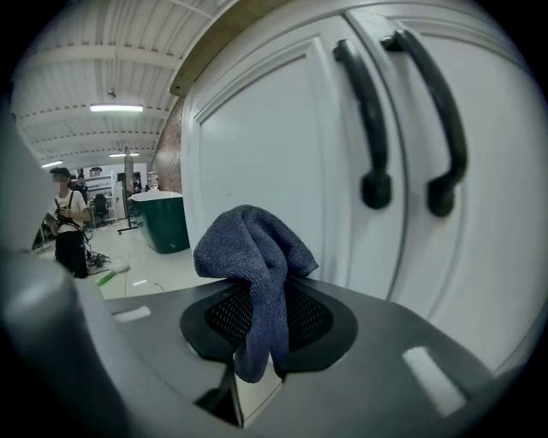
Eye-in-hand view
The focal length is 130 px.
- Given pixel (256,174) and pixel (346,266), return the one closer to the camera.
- Pixel (346,266)
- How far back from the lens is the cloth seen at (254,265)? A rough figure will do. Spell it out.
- Three inches
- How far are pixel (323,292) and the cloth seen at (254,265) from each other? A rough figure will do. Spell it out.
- Two inches
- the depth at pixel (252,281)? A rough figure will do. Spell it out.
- Three inches
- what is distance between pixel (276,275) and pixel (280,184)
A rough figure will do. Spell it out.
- Three inches
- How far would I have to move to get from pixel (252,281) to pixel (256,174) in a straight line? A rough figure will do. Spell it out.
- Three inches
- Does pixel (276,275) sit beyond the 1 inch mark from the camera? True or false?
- True
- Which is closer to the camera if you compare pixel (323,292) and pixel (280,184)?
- Pixel (323,292)
